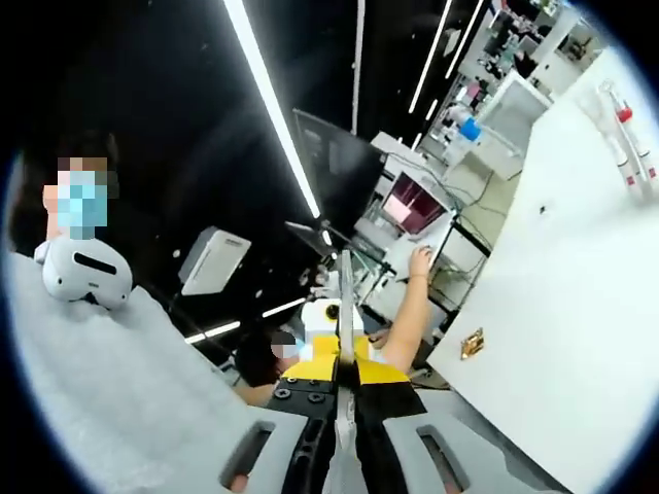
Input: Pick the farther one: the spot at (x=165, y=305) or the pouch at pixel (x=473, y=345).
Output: Farther: the spot at (x=165, y=305)
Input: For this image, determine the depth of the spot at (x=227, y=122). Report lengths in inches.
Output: The depth is 63.6 inches.
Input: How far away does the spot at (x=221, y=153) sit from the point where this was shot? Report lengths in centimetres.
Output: Approximately 183.9 centimetres.
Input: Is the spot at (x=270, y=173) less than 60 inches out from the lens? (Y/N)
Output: N.
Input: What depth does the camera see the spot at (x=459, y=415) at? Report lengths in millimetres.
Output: That's 259 millimetres.
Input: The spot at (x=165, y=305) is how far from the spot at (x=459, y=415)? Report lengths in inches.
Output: Around 134.1 inches.
